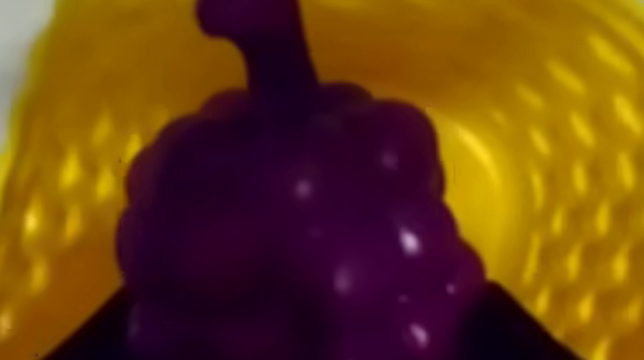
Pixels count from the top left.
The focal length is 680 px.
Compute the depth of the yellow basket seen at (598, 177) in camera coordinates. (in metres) 0.208 metres
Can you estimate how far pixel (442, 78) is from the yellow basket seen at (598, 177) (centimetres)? 6.2 centimetres
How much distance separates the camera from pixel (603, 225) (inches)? 8.1 inches
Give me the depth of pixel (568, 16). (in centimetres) 17.4 centimetres
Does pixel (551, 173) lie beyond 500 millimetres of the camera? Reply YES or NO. NO
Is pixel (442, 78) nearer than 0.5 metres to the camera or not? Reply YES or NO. YES
